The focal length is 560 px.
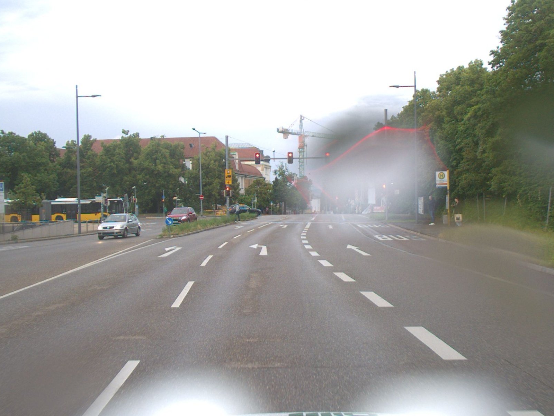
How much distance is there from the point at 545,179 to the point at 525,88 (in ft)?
23.2

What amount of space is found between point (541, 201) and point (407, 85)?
599 inches

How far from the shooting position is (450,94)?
143 ft

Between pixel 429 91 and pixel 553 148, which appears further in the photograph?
pixel 429 91

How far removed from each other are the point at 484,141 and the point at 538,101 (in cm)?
392

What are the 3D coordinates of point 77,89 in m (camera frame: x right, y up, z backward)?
(-14.41, 8.18, -41.20)

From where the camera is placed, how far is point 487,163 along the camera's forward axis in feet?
106

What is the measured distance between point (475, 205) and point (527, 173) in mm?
10757

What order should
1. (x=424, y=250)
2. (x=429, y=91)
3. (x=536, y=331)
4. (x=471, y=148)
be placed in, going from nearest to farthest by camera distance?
(x=536, y=331)
(x=424, y=250)
(x=471, y=148)
(x=429, y=91)

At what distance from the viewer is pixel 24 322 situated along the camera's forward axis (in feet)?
25.0

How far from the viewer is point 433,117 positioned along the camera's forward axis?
46902 millimetres

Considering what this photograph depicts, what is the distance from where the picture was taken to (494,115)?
101 ft

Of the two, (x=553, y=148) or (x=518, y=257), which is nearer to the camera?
(x=518, y=257)

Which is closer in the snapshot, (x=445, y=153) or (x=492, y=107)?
(x=492, y=107)

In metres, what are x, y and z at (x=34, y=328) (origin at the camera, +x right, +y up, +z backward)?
(-3.05, -1.45, -7.21)

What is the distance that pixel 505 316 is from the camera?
7.58 m

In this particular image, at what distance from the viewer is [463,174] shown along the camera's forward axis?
38.3 metres

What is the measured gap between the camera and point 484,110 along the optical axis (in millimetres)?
32195

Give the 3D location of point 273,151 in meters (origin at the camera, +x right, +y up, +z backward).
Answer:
(-0.37, 5.05, -52.56)

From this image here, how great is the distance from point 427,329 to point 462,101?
38.8m

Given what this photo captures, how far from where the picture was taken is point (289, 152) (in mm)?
52638

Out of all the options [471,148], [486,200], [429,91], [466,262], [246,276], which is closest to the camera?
[246,276]

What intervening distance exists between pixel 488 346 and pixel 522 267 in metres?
8.55
